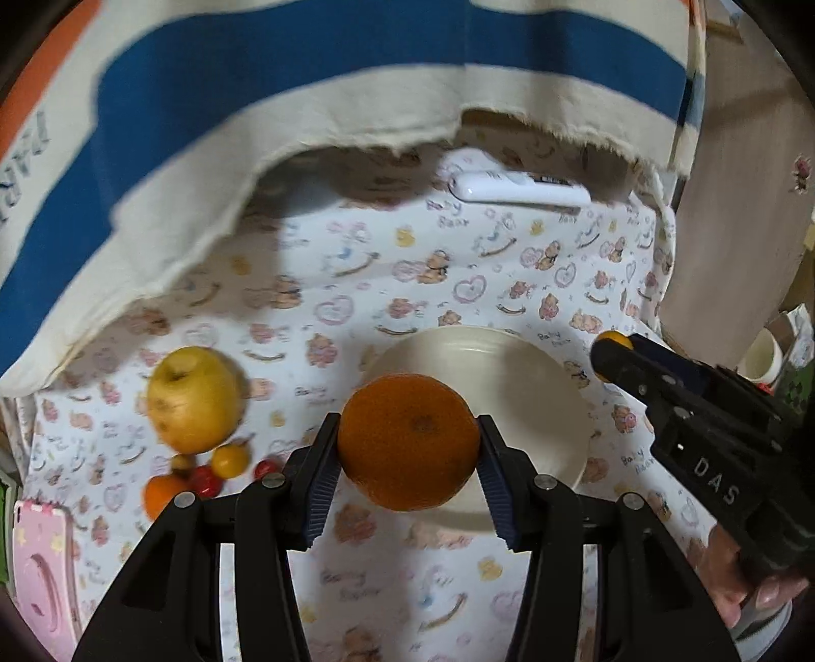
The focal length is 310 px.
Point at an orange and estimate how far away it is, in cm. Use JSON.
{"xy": [408, 440], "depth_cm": 8.9}
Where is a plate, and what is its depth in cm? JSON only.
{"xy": [505, 378], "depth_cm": 28.3}
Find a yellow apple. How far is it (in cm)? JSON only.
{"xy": [193, 389], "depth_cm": 19.5}
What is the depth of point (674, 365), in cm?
11.8
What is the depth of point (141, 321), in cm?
21.1
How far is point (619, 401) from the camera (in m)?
0.26
